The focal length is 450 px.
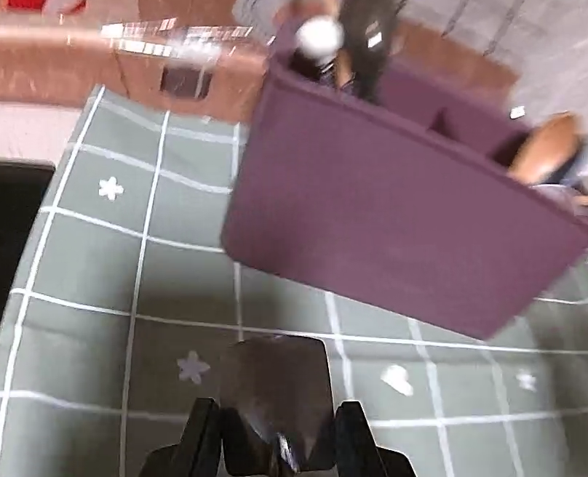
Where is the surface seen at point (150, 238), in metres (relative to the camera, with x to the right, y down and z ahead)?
(-0.073, -0.001, 0.221)

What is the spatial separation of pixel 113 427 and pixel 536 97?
1.268ft

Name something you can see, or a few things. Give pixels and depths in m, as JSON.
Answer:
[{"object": "small metal spatula", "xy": [278, 393], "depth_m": 0.115}]

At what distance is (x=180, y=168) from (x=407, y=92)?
0.140m

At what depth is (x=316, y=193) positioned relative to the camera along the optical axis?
19.5 cm

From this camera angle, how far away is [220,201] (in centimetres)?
26.0

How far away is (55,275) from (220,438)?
4.65 inches

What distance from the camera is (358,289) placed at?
0.775ft

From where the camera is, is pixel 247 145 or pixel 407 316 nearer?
pixel 247 145

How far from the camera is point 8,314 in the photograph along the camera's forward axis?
0.160 metres

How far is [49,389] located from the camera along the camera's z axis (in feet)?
0.482

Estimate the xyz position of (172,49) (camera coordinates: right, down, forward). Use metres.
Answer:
(-0.078, -0.128, 0.272)

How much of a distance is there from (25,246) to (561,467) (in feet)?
1.035

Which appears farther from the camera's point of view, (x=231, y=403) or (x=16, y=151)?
(x=16, y=151)

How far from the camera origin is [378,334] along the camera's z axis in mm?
229

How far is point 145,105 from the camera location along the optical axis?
290 millimetres

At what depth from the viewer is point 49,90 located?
26.7cm
